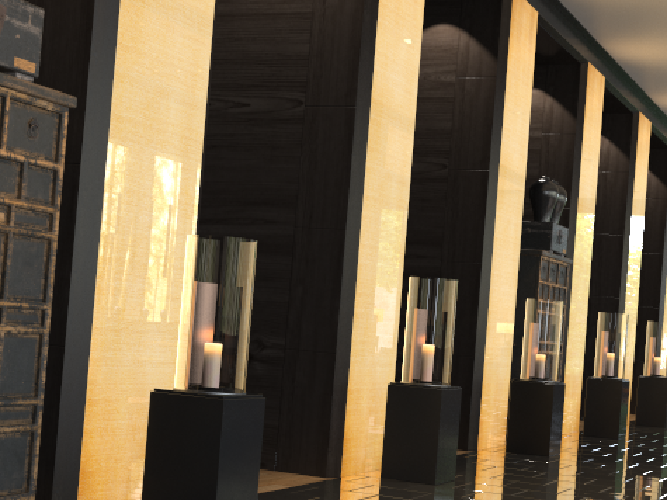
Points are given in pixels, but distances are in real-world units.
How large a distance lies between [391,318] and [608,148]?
8.42 meters

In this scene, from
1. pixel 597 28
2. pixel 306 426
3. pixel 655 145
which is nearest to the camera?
pixel 306 426

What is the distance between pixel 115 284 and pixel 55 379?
0.54 meters

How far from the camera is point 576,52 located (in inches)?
530

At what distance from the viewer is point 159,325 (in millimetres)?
6260

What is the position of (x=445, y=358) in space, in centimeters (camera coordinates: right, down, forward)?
(77, 75, 849)

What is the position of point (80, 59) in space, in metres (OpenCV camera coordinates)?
(-1.16, -0.87, 5.77)

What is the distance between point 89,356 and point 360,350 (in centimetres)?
310

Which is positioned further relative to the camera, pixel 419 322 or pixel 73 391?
pixel 419 322

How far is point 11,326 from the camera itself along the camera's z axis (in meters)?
5.15

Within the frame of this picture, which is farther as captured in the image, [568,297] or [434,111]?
[568,297]

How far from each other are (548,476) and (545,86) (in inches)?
232

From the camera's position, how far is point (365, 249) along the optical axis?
8.55 metres

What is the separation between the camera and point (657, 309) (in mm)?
18989

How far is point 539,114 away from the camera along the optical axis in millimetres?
13977

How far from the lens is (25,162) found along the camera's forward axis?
5183 millimetres

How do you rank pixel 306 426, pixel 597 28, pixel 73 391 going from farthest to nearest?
pixel 597 28 → pixel 306 426 → pixel 73 391

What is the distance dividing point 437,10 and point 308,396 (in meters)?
4.55

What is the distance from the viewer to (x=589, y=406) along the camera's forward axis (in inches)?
542

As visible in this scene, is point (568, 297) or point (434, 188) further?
point (568, 297)

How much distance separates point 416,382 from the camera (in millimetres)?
8456

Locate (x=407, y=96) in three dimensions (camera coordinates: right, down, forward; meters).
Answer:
(0.55, -1.12, 9.11)

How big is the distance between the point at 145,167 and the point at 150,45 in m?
0.59
